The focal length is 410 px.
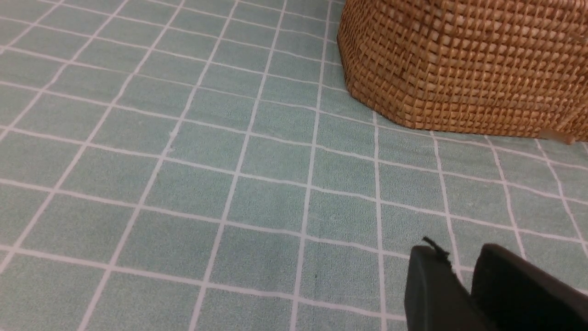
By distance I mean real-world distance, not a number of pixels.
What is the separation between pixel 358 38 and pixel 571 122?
18.6 cm

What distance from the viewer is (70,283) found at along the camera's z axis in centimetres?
19.2

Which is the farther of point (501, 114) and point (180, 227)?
point (501, 114)

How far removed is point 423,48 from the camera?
288 millimetres

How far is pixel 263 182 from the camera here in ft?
0.852

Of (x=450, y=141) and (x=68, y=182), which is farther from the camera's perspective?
(x=450, y=141)

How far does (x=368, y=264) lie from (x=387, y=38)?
0.167 m

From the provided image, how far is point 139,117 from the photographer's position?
27.9 centimetres

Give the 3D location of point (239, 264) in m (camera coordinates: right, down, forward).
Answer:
(-0.030, 0.049, 0.216)

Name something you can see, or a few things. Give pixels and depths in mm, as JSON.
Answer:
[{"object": "basket", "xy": [459, 64], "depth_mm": 292}]

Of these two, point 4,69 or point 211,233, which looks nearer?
point 211,233

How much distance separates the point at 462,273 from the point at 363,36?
0.188 m

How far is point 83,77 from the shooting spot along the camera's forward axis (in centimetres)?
29.6

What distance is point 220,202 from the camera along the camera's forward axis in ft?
0.793

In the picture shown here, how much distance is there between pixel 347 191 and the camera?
0.269 meters

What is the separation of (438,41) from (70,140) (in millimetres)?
244

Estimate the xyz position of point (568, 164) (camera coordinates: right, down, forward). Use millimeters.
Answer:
(222, -5, 341)

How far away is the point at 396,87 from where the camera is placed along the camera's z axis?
31.3cm
